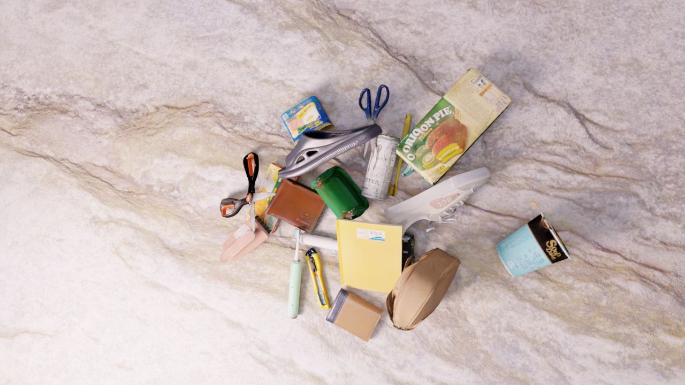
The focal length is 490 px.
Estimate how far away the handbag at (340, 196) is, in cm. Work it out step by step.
Edge pixels: (322, 173), (360, 216)
Physical span parallel to the image plane ≈ 12.9 cm
Span in pixels = √((360 - 322)² + (216 - 173)²) = 57 px
Distance from the camera = focal length × physical span / span in pixels = 490 × 12.9 / 57 = 110.9 cm
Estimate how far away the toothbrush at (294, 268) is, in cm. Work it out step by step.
Edge pixels: (298, 228), (292, 318)
Physical span parallel to the image plane ≈ 21.5 cm
Span in pixels = √((298 - 292)² + (318 - 228)²) = 90 px
Distance from the camera = focal length × physical span / span in pixels = 490 × 21.5 / 90 = 117.1 cm
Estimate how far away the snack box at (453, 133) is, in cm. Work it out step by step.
Edge pixels: (491, 82), (410, 168)
Physical span parallel to the image plane ≈ 25.2 cm
Span in pixels = √((491 - 410)² + (168 - 82)²) = 118 px
Distance from the camera = focal length × physical span / span in pixels = 490 × 25.2 / 118 = 104.6 cm
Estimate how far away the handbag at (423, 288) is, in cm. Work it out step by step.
Edge pixels: (444, 251), (395, 327)
Physical span parallel to the image plane ≈ 19.1 cm
Span in pixels = √((444 - 395)² + (327 - 251)²) = 90 px
Distance from the camera = focal length × physical span / span in pixels = 490 × 19.1 / 90 = 104.0 cm
